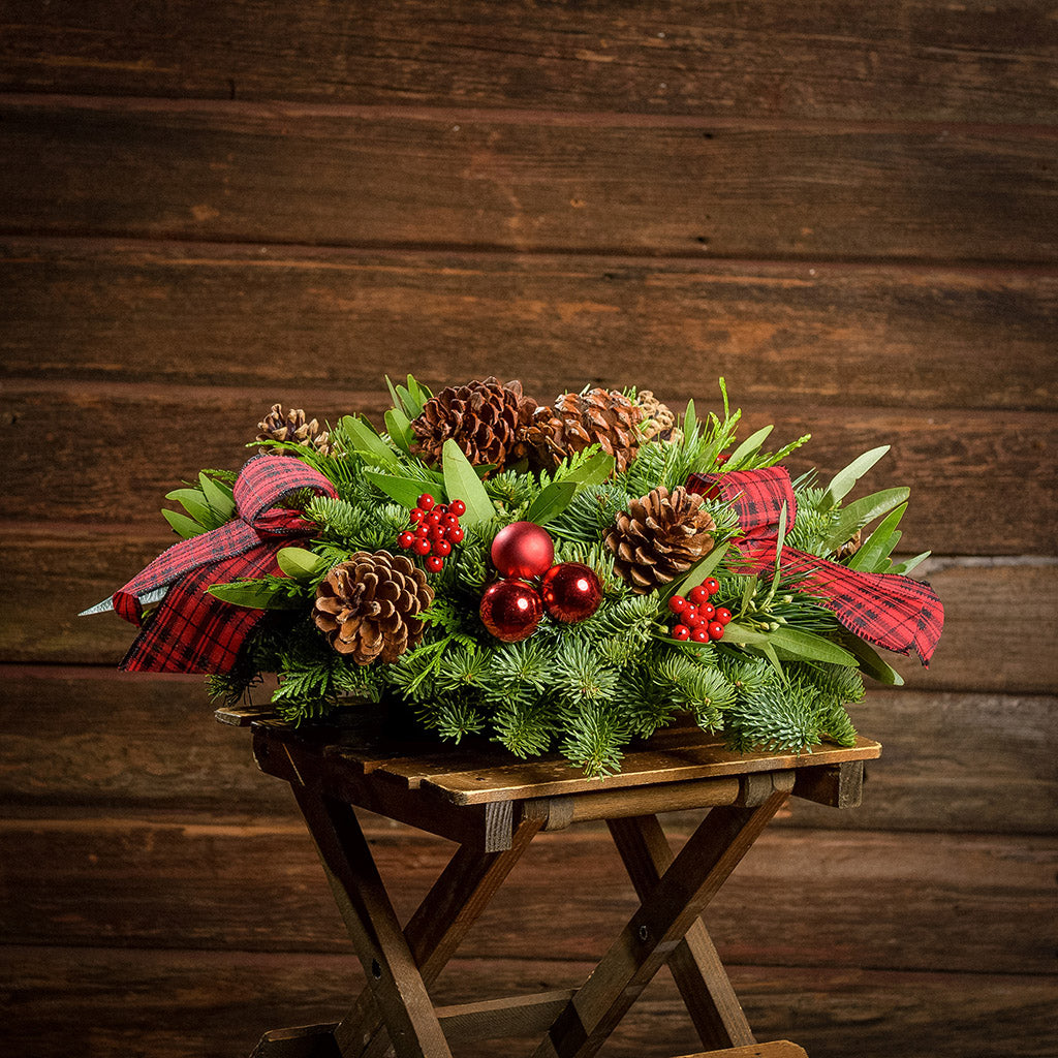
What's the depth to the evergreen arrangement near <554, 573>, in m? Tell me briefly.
I'd say 1.108 m.

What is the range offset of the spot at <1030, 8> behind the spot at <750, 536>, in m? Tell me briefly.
Roughly 0.609 m farther from the camera.

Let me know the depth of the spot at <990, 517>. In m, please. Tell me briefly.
Somewhere near 1.805 m.

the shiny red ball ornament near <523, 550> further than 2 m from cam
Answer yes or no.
No

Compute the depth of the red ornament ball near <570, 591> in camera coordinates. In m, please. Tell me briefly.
The depth is 1.100 m.

